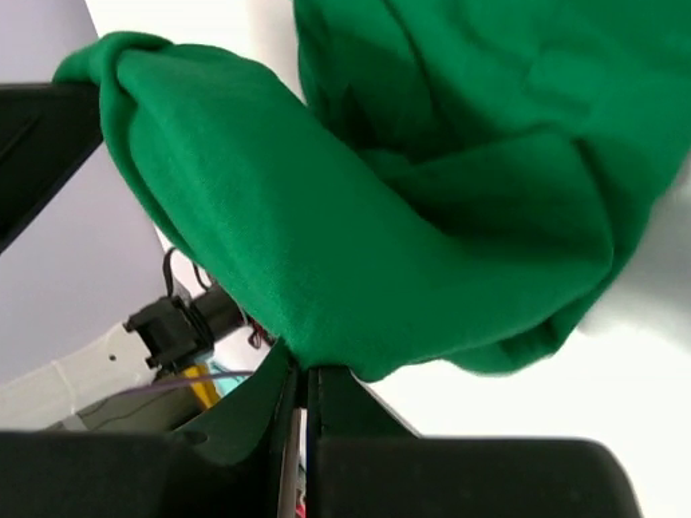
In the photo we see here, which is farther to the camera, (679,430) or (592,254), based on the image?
(679,430)

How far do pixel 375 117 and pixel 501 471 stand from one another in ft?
0.85

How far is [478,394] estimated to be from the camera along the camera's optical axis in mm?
350

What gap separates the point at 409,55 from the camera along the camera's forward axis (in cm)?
24.1

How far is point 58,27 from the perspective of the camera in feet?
2.13

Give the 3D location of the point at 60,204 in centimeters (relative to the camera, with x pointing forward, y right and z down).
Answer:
(76.3, -42.0, -8.1)

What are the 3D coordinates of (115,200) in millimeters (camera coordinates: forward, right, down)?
(816, -361, -92)

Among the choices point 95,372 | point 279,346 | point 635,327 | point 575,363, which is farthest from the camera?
point 95,372

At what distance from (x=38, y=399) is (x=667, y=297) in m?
0.53

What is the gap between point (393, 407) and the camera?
47.6 cm

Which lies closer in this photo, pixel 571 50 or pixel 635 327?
pixel 571 50

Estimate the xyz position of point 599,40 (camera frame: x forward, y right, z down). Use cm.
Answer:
(17.5, 8.3, -7.2)

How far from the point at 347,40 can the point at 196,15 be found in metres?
0.20

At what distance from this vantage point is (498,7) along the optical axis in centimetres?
19.9

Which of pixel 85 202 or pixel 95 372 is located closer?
pixel 95 372

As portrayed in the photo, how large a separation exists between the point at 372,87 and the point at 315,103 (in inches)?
1.82

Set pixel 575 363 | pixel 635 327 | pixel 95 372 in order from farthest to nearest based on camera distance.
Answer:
pixel 95 372 → pixel 575 363 → pixel 635 327

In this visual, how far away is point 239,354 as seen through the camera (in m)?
0.86

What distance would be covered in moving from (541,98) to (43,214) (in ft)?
2.48

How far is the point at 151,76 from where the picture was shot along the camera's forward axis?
0.18 metres

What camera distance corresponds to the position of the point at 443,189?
0.24 metres

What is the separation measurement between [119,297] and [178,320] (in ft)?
1.23

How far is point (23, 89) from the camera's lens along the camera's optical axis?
205mm
